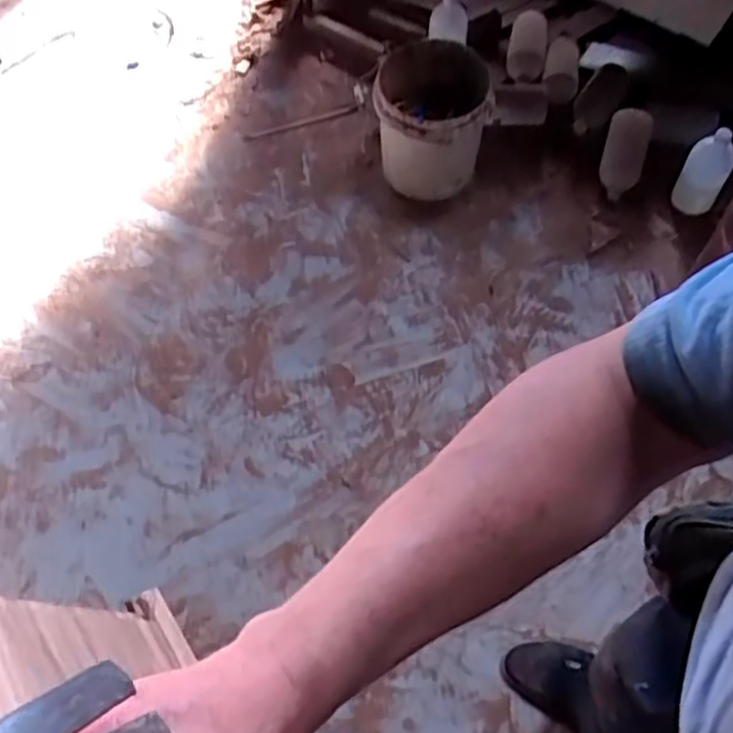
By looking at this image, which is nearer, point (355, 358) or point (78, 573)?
point (78, 573)

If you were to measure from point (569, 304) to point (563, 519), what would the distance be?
1285mm

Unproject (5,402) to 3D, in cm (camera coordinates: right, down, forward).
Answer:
(-71.2, 7.2, 145.5)

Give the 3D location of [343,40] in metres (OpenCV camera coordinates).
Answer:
(-0.056, -0.800, 1.809)

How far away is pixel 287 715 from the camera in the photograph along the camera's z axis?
28.3 centimetres

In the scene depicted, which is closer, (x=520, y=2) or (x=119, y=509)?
(x=119, y=509)

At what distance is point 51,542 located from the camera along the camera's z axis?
132.0cm

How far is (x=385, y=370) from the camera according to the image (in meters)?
1.49

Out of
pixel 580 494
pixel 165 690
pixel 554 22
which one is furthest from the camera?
pixel 554 22

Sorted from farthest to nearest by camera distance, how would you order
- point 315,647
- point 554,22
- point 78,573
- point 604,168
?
point 554,22 → point 604,168 → point 78,573 → point 315,647

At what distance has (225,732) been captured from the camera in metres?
0.27

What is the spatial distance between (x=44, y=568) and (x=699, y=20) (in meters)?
1.75

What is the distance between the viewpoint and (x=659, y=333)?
34.0 cm

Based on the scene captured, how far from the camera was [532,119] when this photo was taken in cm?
173.1

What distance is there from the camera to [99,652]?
1.492ft

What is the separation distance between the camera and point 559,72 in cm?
177.9

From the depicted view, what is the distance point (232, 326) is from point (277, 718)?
4.279 ft

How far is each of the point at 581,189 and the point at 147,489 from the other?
112.2cm

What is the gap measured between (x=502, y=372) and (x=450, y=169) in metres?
0.45

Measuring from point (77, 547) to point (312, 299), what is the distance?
0.67 metres

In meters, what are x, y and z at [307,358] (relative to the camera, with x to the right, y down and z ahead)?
(-0.120, -0.016, 1.507)

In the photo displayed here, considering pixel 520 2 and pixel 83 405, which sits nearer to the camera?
pixel 83 405

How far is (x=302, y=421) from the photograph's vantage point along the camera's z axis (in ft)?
4.76
